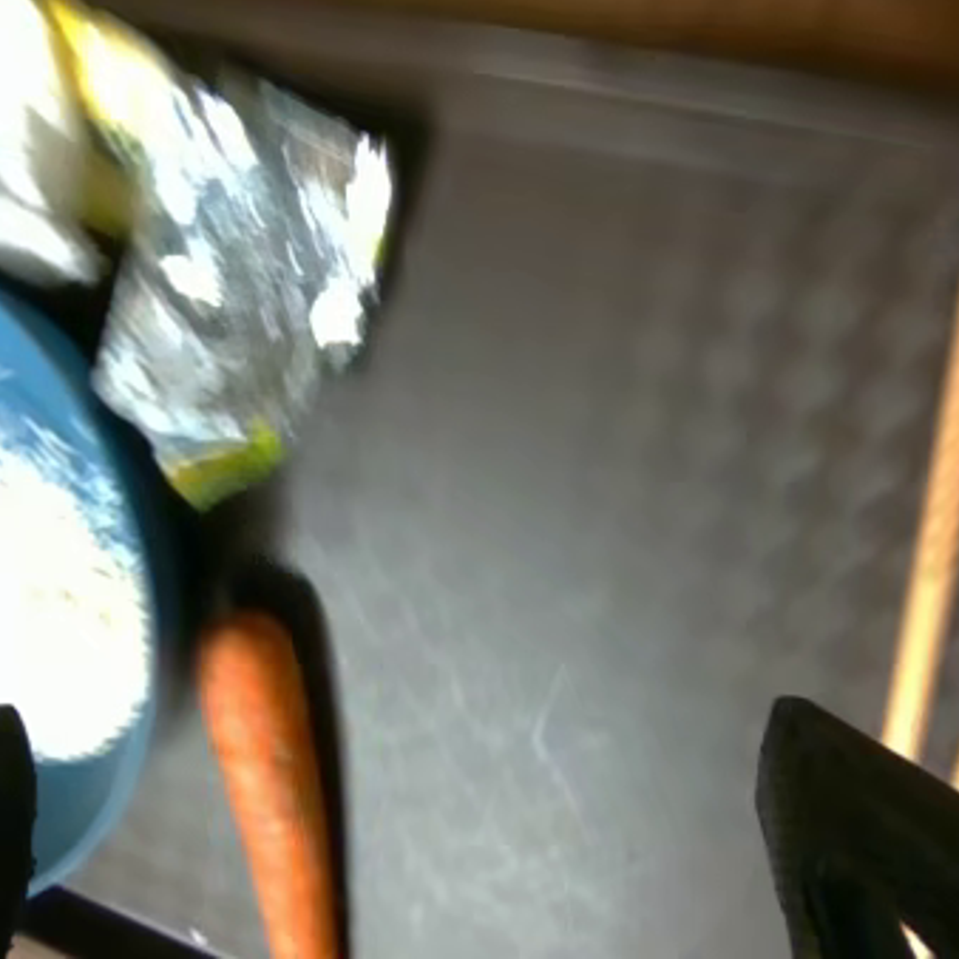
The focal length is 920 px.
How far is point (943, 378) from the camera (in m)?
0.205
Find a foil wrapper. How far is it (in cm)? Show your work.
Location: (248, 279)
Endpoints: (215, 500), (268, 83)
Size in pixels = sqrt((268 - 215)^2 + (500 - 83)^2) = 420 px
Actual size: about 10.4 cm
Distance from the camera = focal length * actual size / size in pixels = 920 * 10.4 / 420 = 22.8 cm
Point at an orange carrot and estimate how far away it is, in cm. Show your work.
Location: (253, 702)
Endpoints: (229, 796), (315, 779)
Size in pixels = sqrt((315 - 229)^2 + (796 - 779)^2) = 88 px
Actual size: about 2.4 cm
Distance from the camera = focal length * actual size / size in pixels = 920 * 2.4 / 88 = 25.1 cm
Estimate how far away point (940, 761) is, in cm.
21.9
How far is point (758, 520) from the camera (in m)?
0.222
